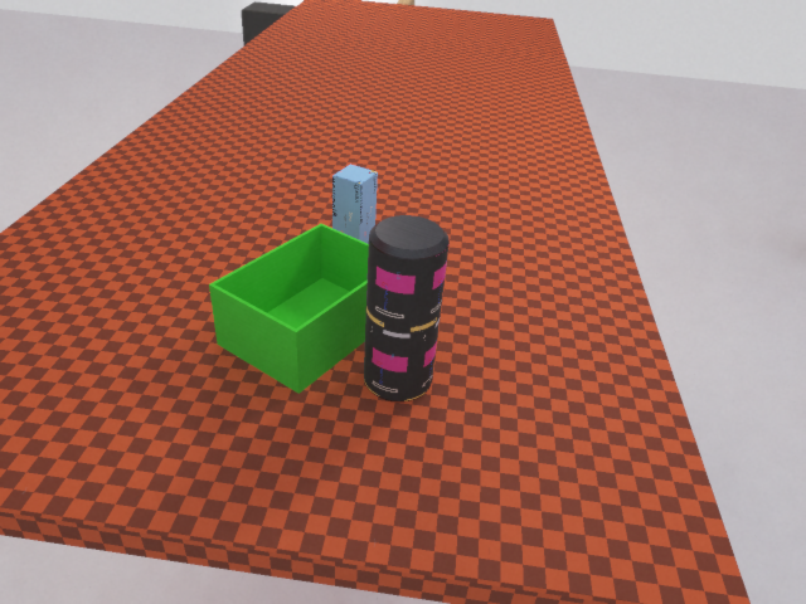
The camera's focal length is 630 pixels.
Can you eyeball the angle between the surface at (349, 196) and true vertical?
Approx. 0 deg
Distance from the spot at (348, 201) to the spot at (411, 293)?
Approx. 23.1 centimeters
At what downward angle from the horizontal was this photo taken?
Approx. 36 deg
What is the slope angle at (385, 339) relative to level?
Approx. 90 deg
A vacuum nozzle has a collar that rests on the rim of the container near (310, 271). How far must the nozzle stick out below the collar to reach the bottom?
Approx. 5.7 centimeters
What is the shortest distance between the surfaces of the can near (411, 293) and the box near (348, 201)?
Approx. 16.4 centimeters
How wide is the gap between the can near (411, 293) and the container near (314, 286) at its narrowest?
Approx. 2.3 centimeters
